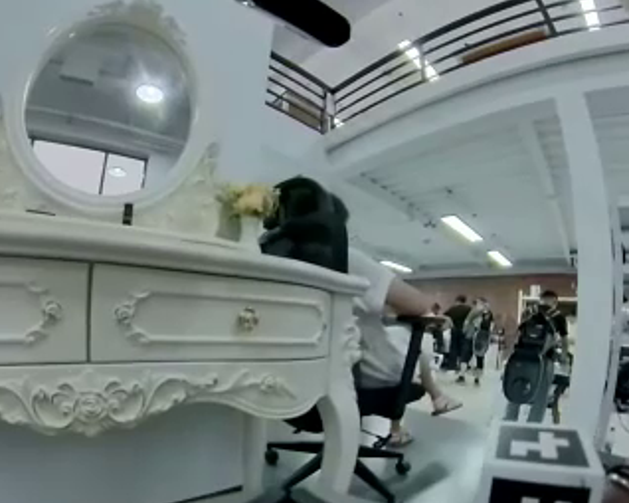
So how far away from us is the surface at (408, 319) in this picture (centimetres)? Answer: Approximately 95.9 centimetres.
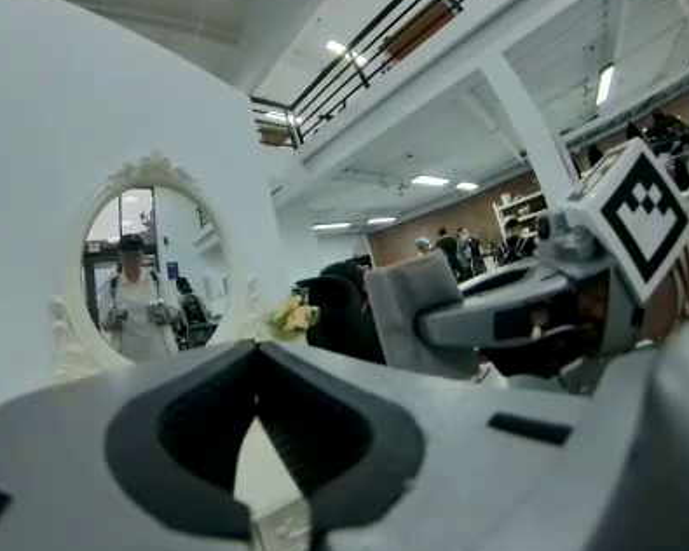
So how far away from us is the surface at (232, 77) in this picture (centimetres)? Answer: Approximately 380.8 centimetres.
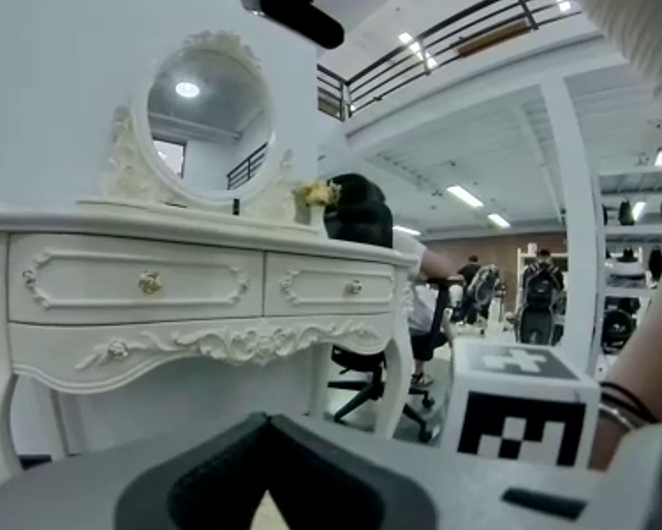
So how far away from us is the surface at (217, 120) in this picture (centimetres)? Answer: Approximately 83.3 centimetres.
